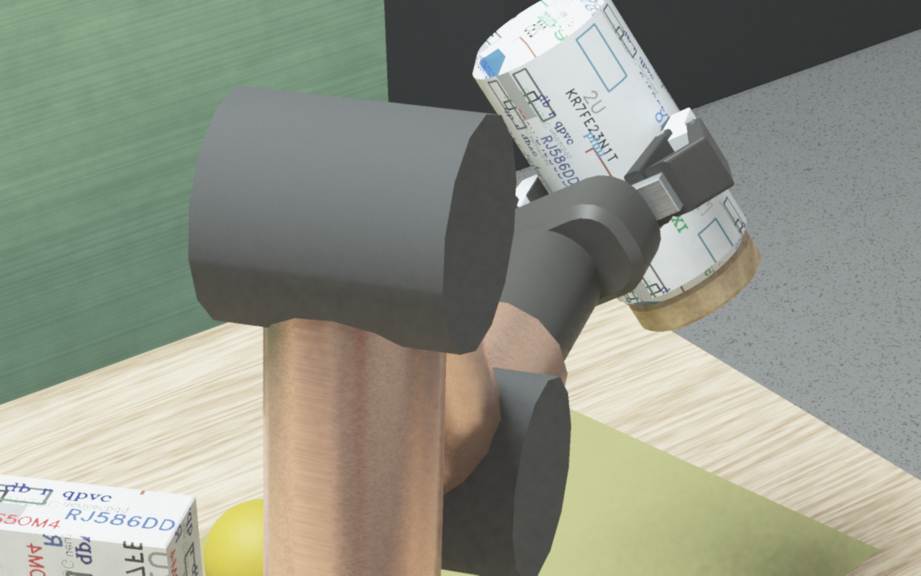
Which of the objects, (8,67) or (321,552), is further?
(8,67)

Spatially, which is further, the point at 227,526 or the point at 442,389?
the point at 227,526

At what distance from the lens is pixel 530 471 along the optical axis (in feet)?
3.123

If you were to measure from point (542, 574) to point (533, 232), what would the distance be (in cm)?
29.3

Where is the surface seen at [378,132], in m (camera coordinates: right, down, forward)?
(-0.025, -0.048, 0.807)

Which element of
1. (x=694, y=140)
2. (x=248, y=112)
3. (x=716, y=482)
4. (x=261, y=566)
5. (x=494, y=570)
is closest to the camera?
(x=248, y=112)

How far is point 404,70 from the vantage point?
338.0cm

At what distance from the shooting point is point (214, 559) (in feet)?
4.166

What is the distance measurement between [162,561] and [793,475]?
47.0 centimetres

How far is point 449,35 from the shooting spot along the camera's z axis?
326.7 centimetres

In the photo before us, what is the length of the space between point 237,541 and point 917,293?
1819 millimetres

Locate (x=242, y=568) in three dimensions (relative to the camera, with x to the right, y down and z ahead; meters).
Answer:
(-0.105, 0.135, 1.261)

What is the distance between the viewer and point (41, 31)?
155.7 cm

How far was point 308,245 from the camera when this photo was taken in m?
0.803

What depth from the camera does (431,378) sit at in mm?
840

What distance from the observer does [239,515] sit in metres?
1.273

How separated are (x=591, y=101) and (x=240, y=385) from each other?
16.71 inches
